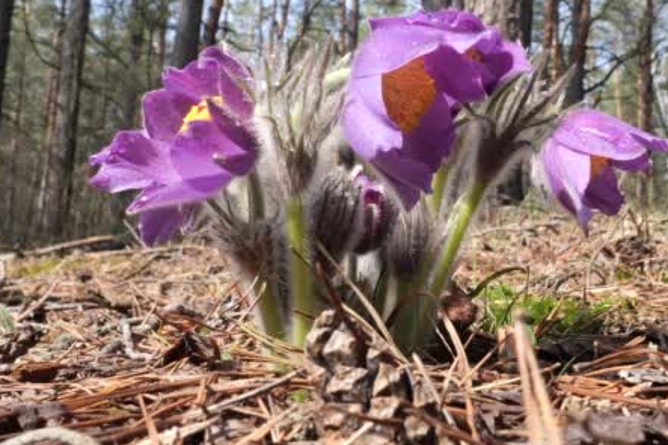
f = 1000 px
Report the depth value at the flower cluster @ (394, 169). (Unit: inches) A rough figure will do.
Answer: The camera is 13 in from the flower cluster @ (394, 169).
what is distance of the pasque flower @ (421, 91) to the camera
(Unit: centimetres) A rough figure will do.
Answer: That's 33 cm.
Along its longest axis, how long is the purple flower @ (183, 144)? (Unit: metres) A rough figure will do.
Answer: 0.06 m.
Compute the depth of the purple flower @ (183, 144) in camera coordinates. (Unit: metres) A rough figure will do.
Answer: 0.32 m.
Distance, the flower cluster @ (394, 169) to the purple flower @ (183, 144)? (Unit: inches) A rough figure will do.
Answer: Straight line: 3 in.
